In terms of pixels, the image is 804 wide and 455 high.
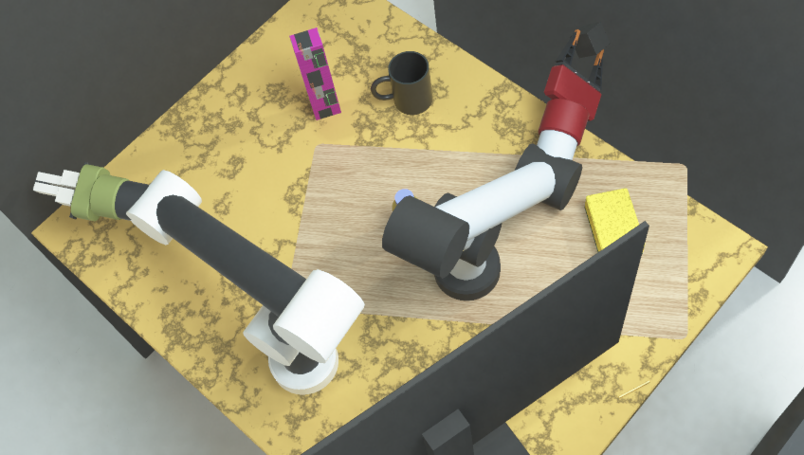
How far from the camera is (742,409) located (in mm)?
2103

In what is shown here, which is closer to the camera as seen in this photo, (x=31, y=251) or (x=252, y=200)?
(x=252, y=200)

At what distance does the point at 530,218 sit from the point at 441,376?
60.4 cm

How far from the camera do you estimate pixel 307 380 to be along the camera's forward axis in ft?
5.001

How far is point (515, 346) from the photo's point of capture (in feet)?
3.862

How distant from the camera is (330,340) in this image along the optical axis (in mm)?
1232

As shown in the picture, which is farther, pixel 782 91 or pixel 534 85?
pixel 534 85

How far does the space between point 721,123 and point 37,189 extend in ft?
4.160

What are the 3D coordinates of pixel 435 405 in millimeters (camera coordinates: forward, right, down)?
(1168, 40, 209)

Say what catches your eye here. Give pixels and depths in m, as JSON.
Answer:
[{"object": "mug", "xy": [411, 93], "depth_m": 1.710}]

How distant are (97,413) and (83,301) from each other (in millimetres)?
286

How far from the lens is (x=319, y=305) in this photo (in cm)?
122.9

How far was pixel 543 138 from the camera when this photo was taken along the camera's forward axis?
64.13 inches

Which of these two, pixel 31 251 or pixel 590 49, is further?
pixel 31 251

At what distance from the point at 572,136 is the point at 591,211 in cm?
12.7

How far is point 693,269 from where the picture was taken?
62.26 inches

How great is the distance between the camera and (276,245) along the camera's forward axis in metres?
1.677

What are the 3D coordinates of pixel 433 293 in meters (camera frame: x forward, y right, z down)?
(1.608, 0.051, 0.107)
